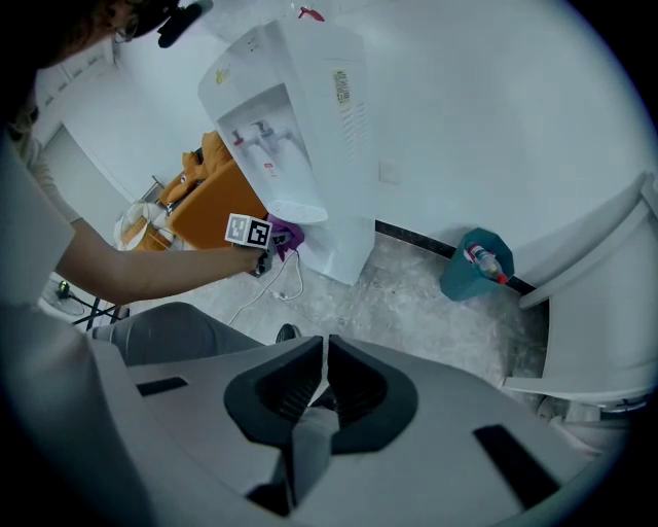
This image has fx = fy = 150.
<question>How much depth separates the surface at x=405, y=231 from the surface at x=192, y=293? Round it. Spell it out.</question>
<answer>Eight inches.</answer>
<question>what depth is the surface at x=312, y=157 at
Round it. Spell it out.</question>
<answer>Ten inches.</answer>
<question>What depth does the camera see the surface at x=261, y=189 at? Round it. Spell it out.</question>
<answer>Seventeen inches.</answer>
<question>The surface at x=270, y=170 — depth? Round it. Spell it out.</question>
<answer>Fifteen inches.</answer>
<question>I'd like the distance from the camera to the surface at x=408, y=313. Round it. Spell it out.</question>
<answer>Twenty-six inches.</answer>
<question>Check: the surface at x=339, y=286 nearer than 70 inches to camera? (Y/N)</question>
<answer>Y.</answer>
<question>How long would a straight line from the surface at x=270, y=170 to the surface at x=192, y=293 be? Round it. Spell it out.</question>
<answer>Forty-eight inches.</answer>
<question>How far is the surface at x=408, y=313 away from the surface at x=405, y=231? Round it. Spell it out.</question>
<answer>Sixteen inches.</answer>
